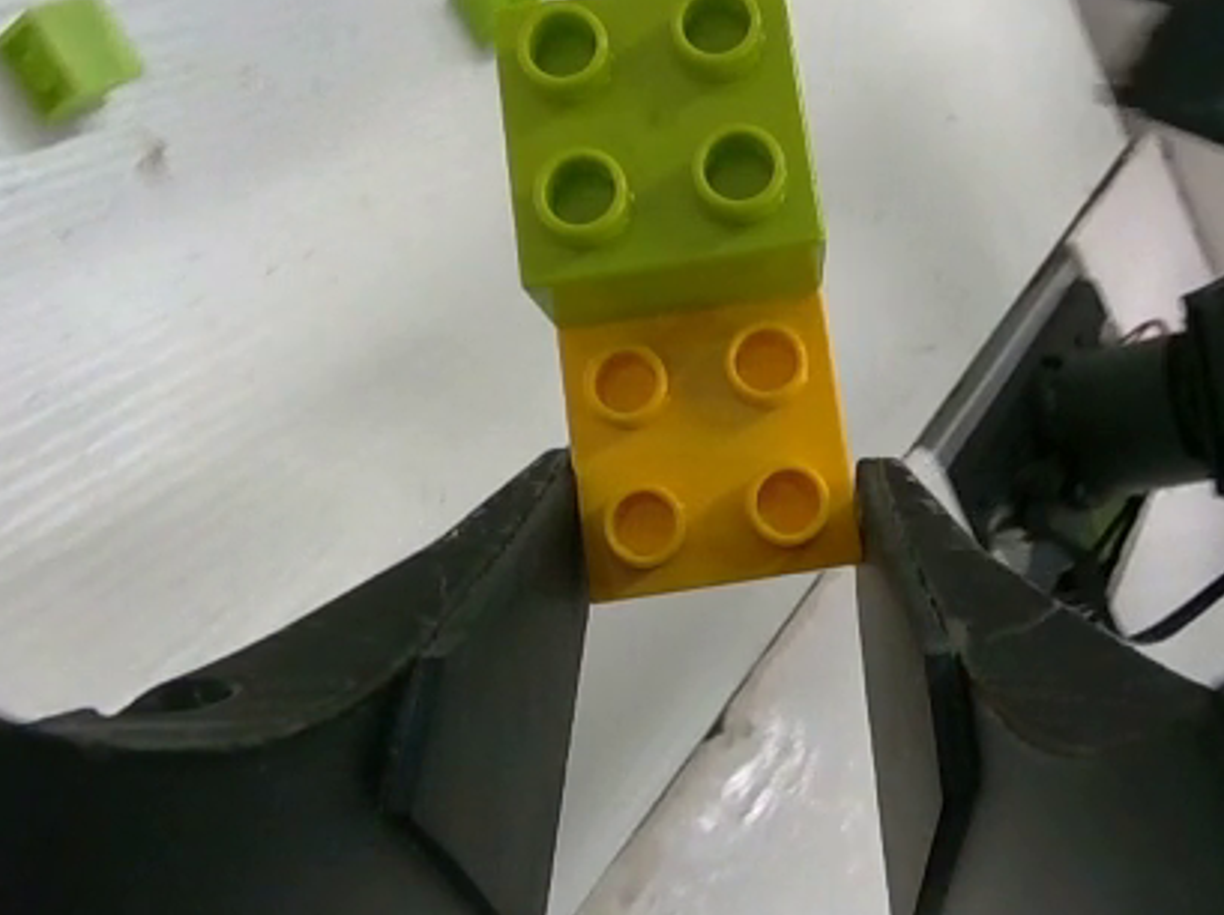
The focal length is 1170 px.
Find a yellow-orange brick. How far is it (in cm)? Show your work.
Pixel: (704, 411)
Opposite edges: (691, 313), (728, 580)
Size in pixels = √((728 - 691)² + (580 - 313)²) = 270 px
Actual size ≈ 3.1 cm
Depth = focal length × actual size / size in pixels = 1170 × 3.1 / 270 = 13.4 cm
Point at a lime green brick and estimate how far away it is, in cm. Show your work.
Pixel: (650, 103)
Opposite edges: (510, 169), (806, 129)
Size in pixels = √((806 - 510)² + (169 - 129)²) = 299 px
Actual size ≈ 3.1 cm
Depth = focal length × actual size / size in pixels = 1170 × 3.1 / 299 = 12.1 cm
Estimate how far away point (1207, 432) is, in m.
0.433
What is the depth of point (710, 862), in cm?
29.2
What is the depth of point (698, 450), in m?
0.133
